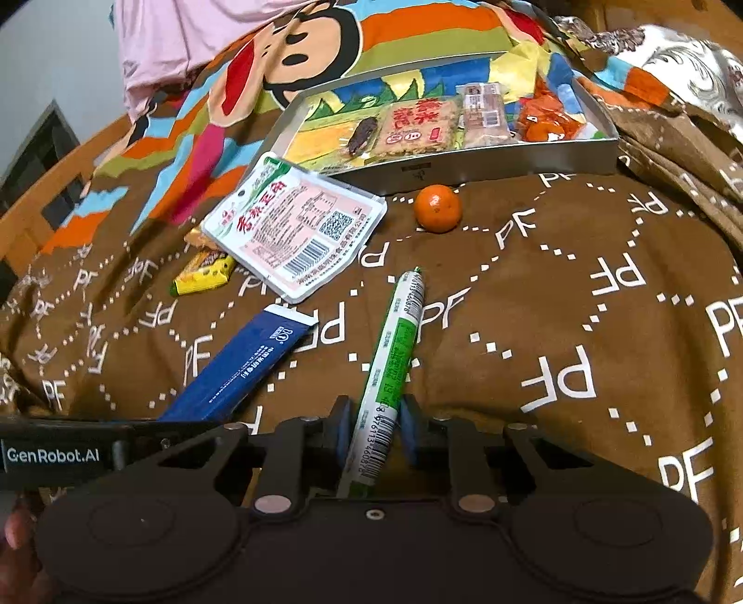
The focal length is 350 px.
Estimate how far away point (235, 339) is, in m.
0.194
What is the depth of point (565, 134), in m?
0.230
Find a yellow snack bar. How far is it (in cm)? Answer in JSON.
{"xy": [205, 275], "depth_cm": 25.0}
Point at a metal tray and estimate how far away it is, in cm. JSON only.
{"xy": [511, 163], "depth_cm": 22.9}
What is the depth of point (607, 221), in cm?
16.8
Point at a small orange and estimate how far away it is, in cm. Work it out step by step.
Location: (437, 207)
Edges: (413, 209), (462, 209)
Size in pixels = 462 - 413 = 49 px
True size: about 3.4 cm
Distance from the camera = focal length * true size / size in pixels = 350 * 3.4 / 49 = 24.3 cm
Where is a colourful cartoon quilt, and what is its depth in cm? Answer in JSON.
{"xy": [303, 52], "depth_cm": 44.7}
